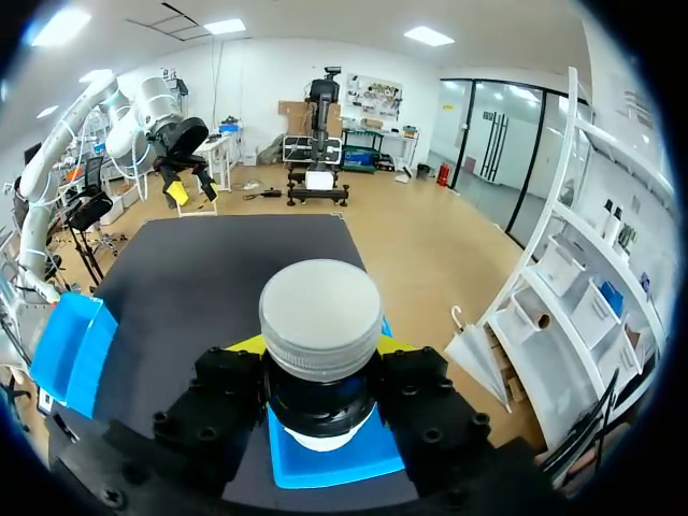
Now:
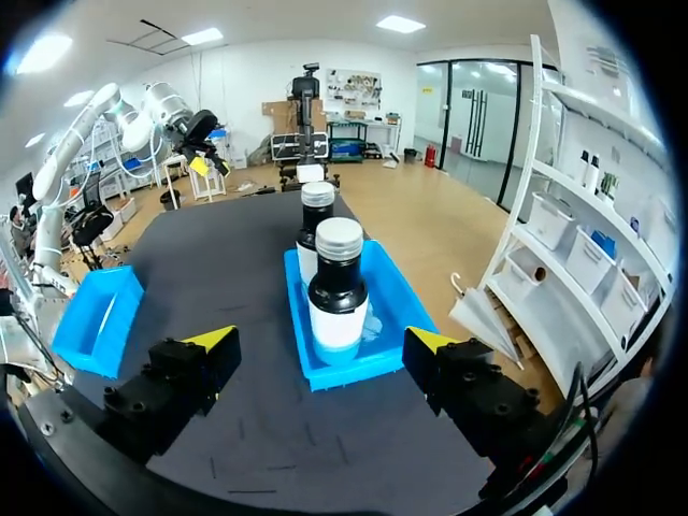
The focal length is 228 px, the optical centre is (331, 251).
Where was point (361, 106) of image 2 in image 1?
[379, 116]
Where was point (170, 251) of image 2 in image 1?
[151, 274]
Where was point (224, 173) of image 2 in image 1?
[211, 196]
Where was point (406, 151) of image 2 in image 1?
[420, 166]
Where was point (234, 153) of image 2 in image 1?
[245, 149]
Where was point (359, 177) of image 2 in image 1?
[369, 189]
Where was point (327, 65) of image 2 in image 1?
[349, 69]
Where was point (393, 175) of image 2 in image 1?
[404, 190]
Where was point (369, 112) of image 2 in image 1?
[386, 122]
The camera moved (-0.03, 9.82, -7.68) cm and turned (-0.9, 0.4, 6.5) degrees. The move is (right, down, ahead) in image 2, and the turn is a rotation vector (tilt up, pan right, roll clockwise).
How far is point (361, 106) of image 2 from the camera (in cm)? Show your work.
Match in image 1: (379, 116)
Lens distortion: too large to triangulate
Depth ≈ 377.5 cm
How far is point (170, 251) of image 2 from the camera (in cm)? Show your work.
Match in image 1: (151, 274)
Lens distortion: too large to triangulate
Depth ≈ 49.0 cm
